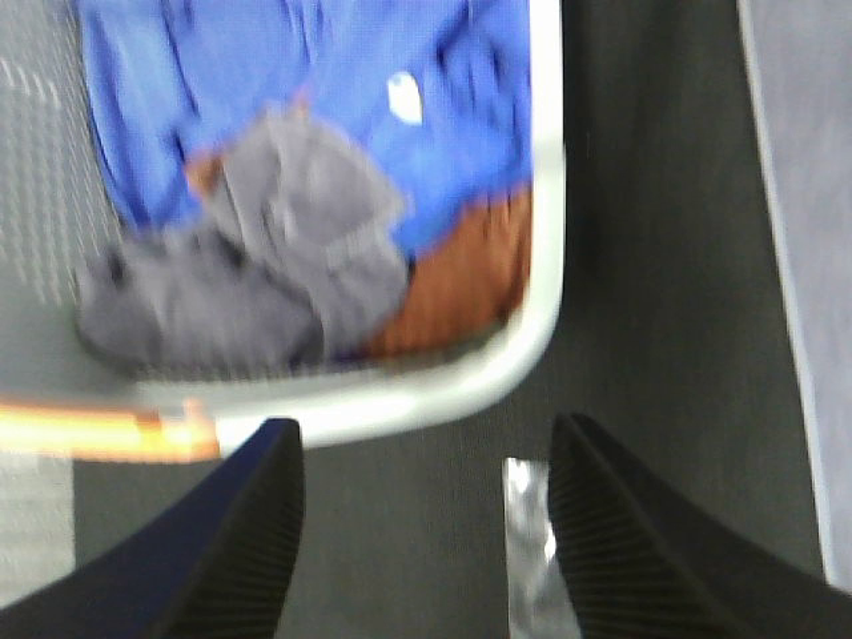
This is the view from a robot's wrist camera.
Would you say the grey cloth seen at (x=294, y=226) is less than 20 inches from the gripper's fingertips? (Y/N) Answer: Y
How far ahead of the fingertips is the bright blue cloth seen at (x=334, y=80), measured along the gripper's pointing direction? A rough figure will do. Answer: 10 inches
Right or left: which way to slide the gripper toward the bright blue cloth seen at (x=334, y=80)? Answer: left
